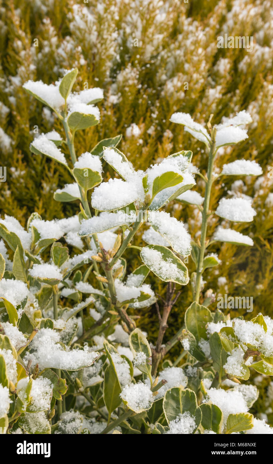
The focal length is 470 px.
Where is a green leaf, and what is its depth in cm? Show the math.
Location: (111, 389)
Opposite edges: (110, 365), (112, 411)
Size in pixels = √((112 − 110)² + (411 − 365)²) = 46 px
Real size ≈ 4.6 cm
Distance from the camera = focal length × real size ÷ size in pixels = 470 × 4.6 ÷ 46 = 47.0 cm
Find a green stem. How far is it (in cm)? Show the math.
Location: (204, 219)
Opposite edges: (197, 301), (212, 133)
Size in pixels = √((212 − 197)² + (301 − 133)²) = 169 px
Real size ≈ 18.6 cm
Distance from the camera = focal length × real size ÷ size in pixels = 470 × 18.6 ÷ 169 = 51.7 cm
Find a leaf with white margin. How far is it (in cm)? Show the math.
Location: (165, 264)
Opposite edges: (142, 248), (188, 281)
Size in pixels = √((188 − 142)² + (281 − 248)²) = 57 px
Real size ≈ 4.7 cm
Distance from the camera = focal length × real size ÷ size in pixels = 470 × 4.7 ÷ 57 = 38.8 cm
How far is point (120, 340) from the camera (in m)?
0.603
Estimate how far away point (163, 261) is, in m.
0.396
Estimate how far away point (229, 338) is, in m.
0.427
